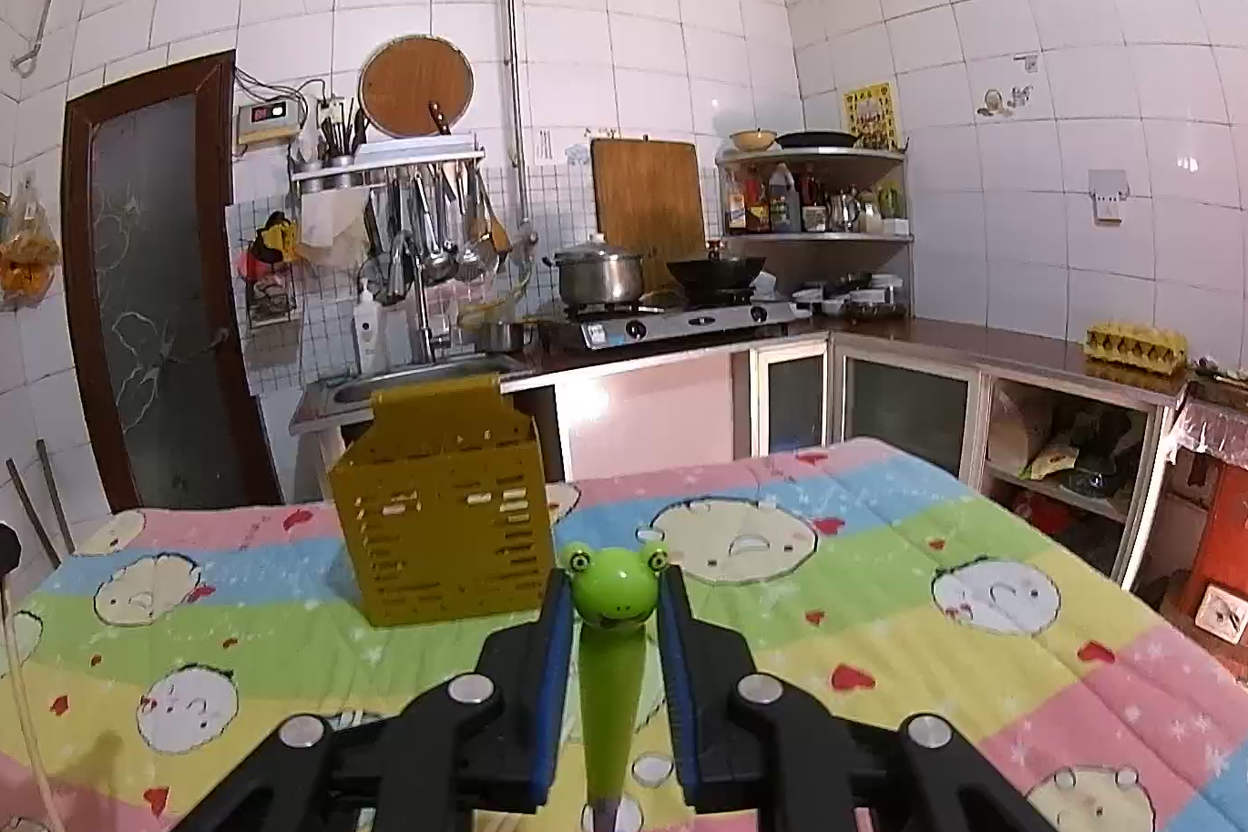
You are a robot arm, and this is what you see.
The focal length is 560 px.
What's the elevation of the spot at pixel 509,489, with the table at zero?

The spot at pixel 509,489 is 3.5 inches above the table.

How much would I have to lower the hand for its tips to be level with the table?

The tool tip's height over the table is 6.6 inches.

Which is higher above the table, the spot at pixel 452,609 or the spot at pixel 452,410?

The one that's higher is the spot at pixel 452,410.

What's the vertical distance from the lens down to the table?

The camera is 9.6 inches above the table.

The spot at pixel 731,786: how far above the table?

Measured up from the table, the spot at pixel 731,786 is at 7.1 inches.

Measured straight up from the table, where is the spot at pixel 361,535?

Measured up from the table, the spot at pixel 361,535 is at 2.8 inches.

